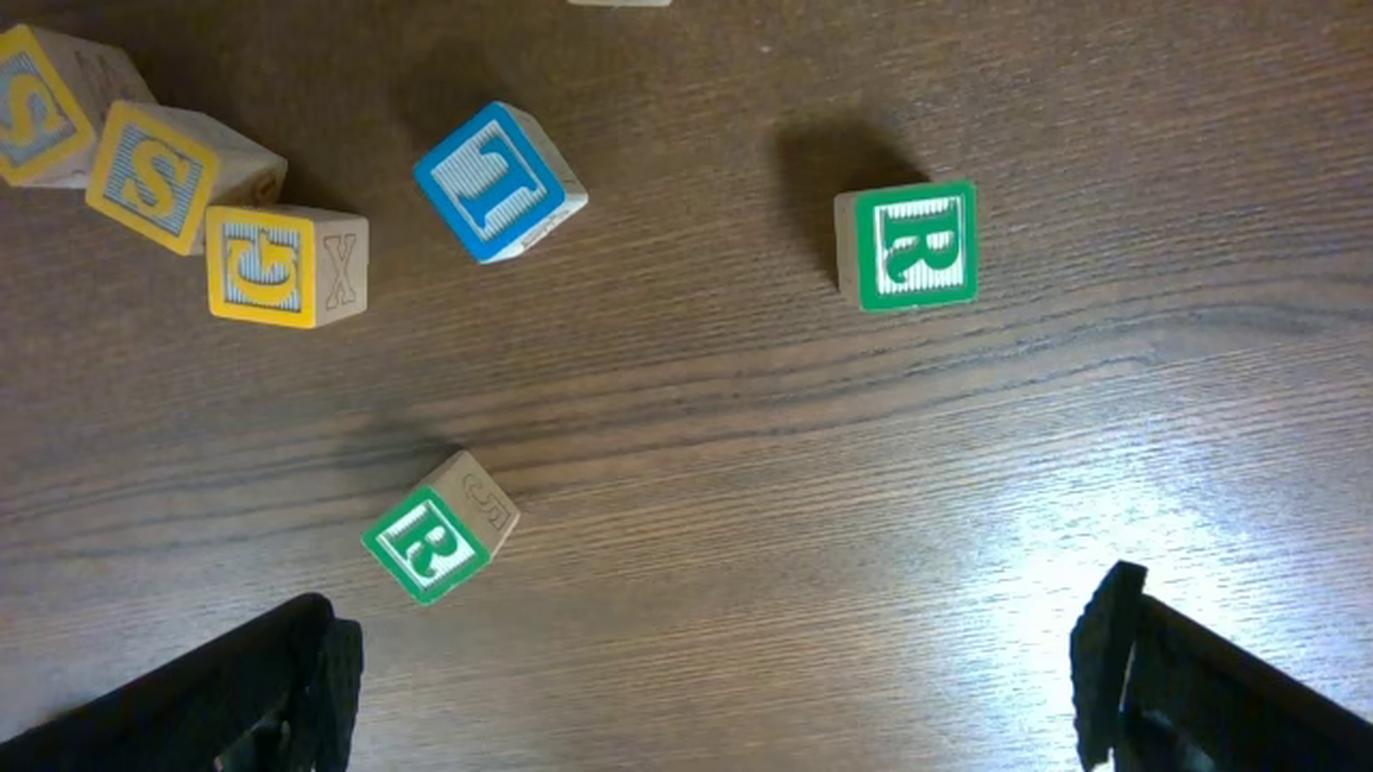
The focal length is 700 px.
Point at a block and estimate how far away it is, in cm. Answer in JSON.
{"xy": [284, 249], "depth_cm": 18.6}
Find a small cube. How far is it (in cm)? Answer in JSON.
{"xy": [440, 535], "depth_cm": 20.6}
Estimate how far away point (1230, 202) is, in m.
0.199
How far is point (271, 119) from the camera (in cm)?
20.7
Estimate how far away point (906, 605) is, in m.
0.237
